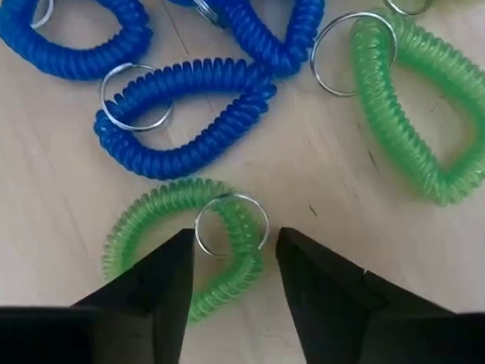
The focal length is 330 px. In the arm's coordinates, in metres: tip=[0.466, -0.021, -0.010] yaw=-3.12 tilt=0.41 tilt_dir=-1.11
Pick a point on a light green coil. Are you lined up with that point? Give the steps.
Light green coil: at (185, 195)
Spot straight below the gripper: (240, 242)
Error right in the image ~ -0.017 m
Error up in the image ~ 0.016 m
Image right, in the arm's axes = (cos(yaw), sin(yaw)) = (cos(-3.12), sin(-3.12)) = (-1.000, -0.022)
Image up, in the arm's axes = (-sin(yaw), cos(yaw)) = (0.022, -1.000)
Move = error right * image right + error up * image up = -0.017 * (-1.000, -0.022) + 0.016 * (0.022, -1.000) = (0.017, -0.016) m
Goal = tip + move = (0.466, -0.021) + (0.017, -0.016) = (0.483, -0.037) m
Distance to move = sqrt(0.017**2 + (-0.016)**2) = 0.023 m
Lined up (within 0.02 m)? 0.023 >= 0.02, so no
